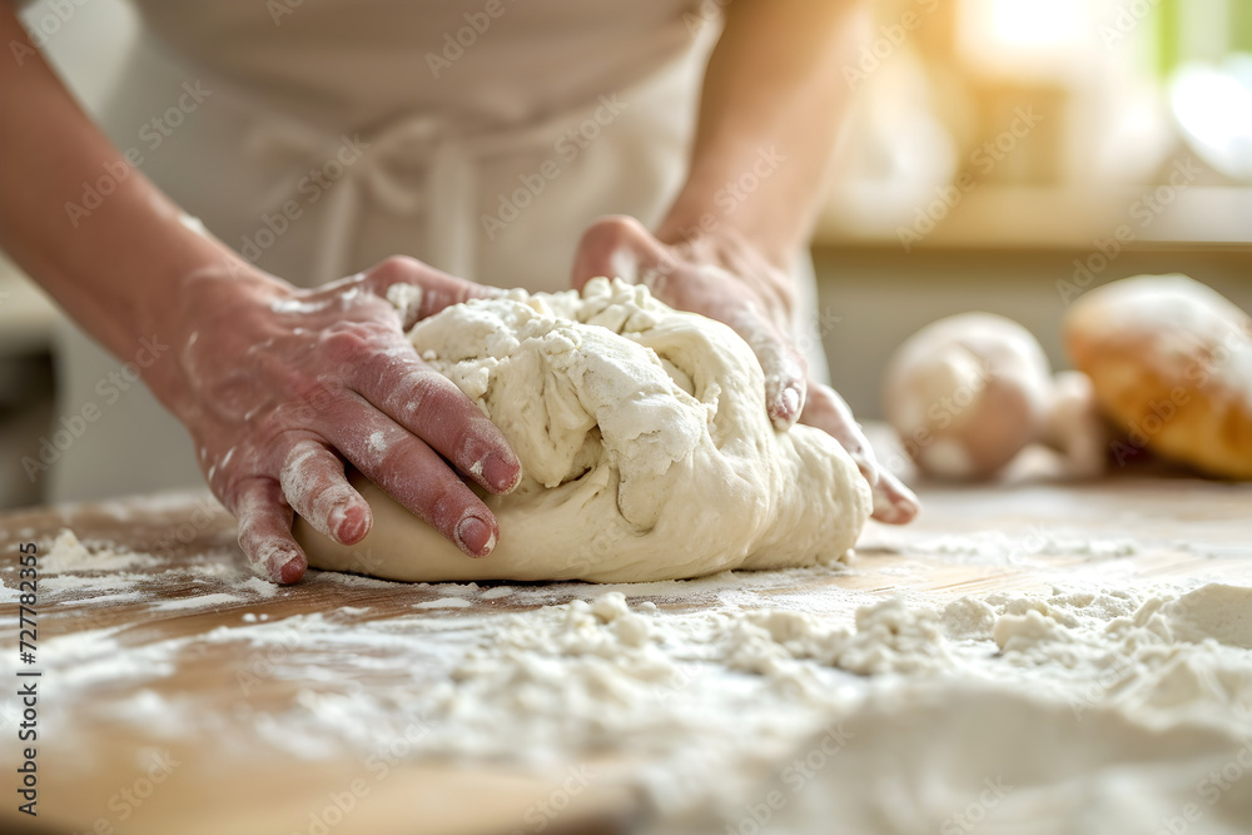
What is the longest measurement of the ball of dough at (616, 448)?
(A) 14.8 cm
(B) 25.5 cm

B

